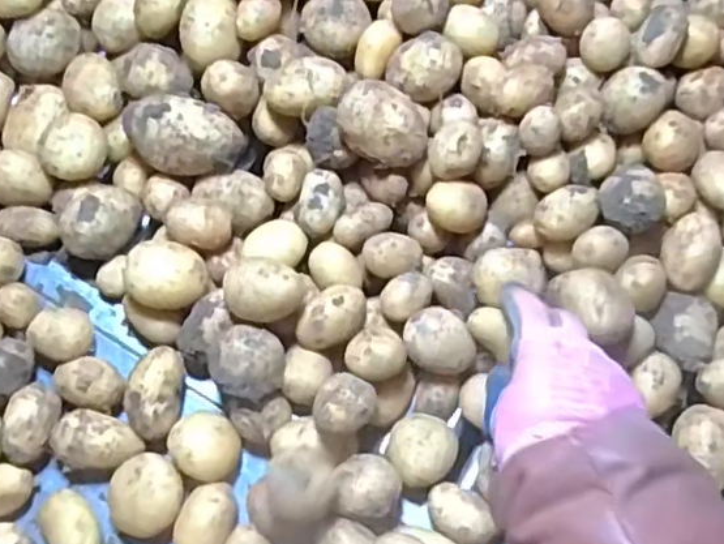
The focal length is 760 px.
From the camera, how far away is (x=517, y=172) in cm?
56.9

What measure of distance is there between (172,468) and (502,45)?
1.302 ft

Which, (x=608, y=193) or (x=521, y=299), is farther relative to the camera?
(x=608, y=193)

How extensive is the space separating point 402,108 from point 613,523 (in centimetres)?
30.4

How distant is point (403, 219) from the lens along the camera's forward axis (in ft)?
1.890

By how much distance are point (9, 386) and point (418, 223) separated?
0.305 meters

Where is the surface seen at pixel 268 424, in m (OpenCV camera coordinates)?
(-0.063, 0.103, 0.513)

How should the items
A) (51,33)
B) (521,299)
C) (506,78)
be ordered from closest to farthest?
(521,299) → (506,78) → (51,33)

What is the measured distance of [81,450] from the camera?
1.687ft

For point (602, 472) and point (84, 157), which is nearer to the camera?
point (602, 472)

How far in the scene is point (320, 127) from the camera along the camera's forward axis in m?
0.545

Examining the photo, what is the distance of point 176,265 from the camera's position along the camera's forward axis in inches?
20.56

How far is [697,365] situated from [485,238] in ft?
0.569

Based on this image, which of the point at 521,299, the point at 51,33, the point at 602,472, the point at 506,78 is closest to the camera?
the point at 602,472

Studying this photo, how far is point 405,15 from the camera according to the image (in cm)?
56.5

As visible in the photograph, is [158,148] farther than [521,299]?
Yes

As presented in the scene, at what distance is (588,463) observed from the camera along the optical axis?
35.5 cm

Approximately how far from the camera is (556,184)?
0.556m

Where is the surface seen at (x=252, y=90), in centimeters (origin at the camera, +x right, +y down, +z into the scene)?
(-8.1, -13.5, 57.2)

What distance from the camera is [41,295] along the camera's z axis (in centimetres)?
58.7

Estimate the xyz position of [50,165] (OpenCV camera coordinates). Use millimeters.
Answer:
(-229, -78, 568)

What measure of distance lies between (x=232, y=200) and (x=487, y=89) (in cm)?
20.5

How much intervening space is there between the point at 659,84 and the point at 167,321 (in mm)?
395
